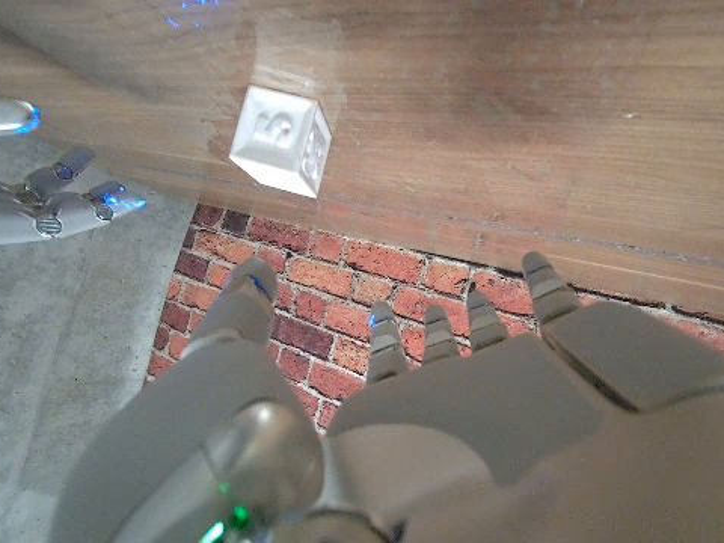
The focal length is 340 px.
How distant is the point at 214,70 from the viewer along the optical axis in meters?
0.257

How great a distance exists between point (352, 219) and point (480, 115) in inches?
15.80

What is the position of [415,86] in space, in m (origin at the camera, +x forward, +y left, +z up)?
(0.200, -0.033, 0.101)

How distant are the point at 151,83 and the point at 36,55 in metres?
0.114

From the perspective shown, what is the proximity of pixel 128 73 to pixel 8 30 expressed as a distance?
3.55 inches

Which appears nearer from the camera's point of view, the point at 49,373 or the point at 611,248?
the point at 611,248

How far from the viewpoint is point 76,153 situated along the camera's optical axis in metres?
0.309

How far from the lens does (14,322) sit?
78.9 centimetres

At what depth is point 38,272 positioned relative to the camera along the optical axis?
80.8 cm

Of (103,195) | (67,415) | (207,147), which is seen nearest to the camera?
(103,195)

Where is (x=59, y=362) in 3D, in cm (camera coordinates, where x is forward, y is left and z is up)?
(87.5, 72.0, -20.3)

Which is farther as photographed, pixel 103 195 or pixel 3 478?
pixel 3 478

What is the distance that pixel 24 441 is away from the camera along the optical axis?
2.778 feet

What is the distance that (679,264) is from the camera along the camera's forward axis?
13.37 inches

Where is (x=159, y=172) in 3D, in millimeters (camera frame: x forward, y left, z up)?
(722, 402, 182)

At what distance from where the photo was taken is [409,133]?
0.255 meters

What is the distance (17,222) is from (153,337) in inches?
34.32

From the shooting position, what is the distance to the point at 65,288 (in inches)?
33.69

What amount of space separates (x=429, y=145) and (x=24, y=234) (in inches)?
11.37

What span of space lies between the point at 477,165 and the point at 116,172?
3.058 ft

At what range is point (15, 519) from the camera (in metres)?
0.862

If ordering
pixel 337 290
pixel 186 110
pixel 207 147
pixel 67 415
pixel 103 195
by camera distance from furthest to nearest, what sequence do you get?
pixel 67 415 > pixel 337 290 > pixel 207 147 > pixel 186 110 > pixel 103 195

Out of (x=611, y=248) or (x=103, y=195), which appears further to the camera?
(x=611, y=248)
